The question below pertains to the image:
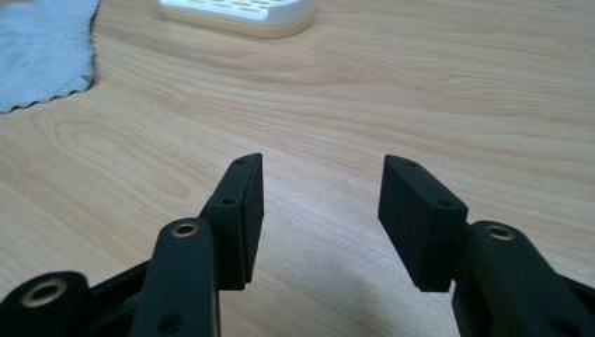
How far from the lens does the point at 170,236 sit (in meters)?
0.07

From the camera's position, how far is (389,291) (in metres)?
0.12

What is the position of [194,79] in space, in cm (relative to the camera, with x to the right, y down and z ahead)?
(-7.7, -6.8, 23.0)

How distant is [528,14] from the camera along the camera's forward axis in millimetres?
249

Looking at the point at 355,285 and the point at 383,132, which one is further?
the point at 383,132

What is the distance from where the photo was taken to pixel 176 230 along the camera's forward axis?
0.231ft

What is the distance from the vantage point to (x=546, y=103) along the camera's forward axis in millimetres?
182

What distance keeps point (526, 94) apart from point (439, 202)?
16.7cm

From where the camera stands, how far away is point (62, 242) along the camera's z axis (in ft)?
0.49

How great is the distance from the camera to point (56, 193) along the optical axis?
0.17m

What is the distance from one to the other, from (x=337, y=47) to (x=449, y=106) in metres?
0.10

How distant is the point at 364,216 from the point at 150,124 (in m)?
0.15

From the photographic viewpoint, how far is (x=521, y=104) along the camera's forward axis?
0.18m

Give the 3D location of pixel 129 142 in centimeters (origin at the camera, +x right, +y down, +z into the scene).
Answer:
(-10.6, -1.7, 19.2)

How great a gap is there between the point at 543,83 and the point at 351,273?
0.18m

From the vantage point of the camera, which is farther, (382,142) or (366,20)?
(366,20)

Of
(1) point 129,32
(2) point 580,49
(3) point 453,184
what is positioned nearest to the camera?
(3) point 453,184

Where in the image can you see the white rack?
(239, 14)
